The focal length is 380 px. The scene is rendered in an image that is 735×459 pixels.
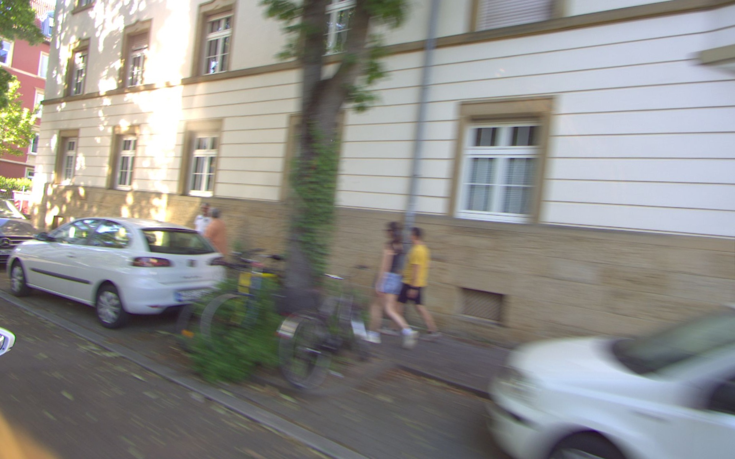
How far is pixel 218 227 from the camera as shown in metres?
8.41

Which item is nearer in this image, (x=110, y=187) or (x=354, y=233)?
(x=354, y=233)

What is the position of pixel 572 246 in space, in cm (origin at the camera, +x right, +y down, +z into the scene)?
(303, 10, 562)

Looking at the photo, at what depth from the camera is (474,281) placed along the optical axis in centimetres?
629

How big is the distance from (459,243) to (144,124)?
1030 centimetres

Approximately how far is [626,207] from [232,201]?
8.08 m

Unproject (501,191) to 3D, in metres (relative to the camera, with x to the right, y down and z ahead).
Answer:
(2.26, -0.80, 6.43)

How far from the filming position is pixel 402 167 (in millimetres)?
7131

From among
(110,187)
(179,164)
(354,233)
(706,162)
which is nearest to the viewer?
(706,162)

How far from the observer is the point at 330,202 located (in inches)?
179

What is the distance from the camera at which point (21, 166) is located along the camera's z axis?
106 feet

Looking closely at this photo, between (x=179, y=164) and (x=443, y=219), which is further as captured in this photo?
(x=179, y=164)

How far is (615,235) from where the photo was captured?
211 inches

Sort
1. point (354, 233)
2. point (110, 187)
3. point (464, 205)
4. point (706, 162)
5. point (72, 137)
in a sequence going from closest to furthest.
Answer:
point (706, 162), point (464, 205), point (354, 233), point (110, 187), point (72, 137)

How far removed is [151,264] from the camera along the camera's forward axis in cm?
505

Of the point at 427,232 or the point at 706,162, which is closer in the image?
the point at 706,162

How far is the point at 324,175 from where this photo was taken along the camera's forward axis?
4421mm

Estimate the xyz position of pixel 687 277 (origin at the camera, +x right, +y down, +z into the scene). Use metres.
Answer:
(4.17, 0.48, 4.96)

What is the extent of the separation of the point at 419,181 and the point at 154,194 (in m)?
8.15

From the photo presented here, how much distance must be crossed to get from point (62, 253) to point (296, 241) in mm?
3781

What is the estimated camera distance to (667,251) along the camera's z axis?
5.08m

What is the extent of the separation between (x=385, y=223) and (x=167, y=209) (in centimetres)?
687

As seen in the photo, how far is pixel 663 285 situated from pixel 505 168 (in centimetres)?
275
